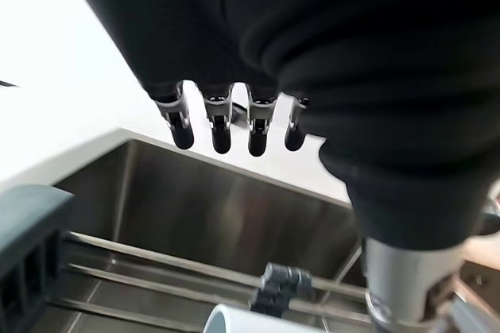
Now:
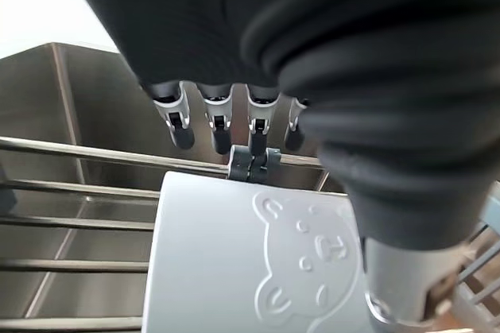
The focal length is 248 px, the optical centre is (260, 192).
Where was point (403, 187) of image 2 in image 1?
on the gripper
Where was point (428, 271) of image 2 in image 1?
on the gripper
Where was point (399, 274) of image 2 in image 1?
on the gripper
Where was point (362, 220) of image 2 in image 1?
on the gripper
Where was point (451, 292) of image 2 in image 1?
on the gripper
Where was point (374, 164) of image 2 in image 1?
on the gripper
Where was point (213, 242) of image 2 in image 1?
out of view
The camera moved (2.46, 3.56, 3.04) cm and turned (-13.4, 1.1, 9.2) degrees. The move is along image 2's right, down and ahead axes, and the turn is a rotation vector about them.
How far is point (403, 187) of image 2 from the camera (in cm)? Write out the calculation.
Match in image 1: it moves with the camera, so can't triangulate
Estimated depth ≈ 5.8 cm
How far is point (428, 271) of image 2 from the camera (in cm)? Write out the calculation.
Match in image 1: it moves with the camera, so can't triangulate
Estimated depth ≈ 6.7 cm
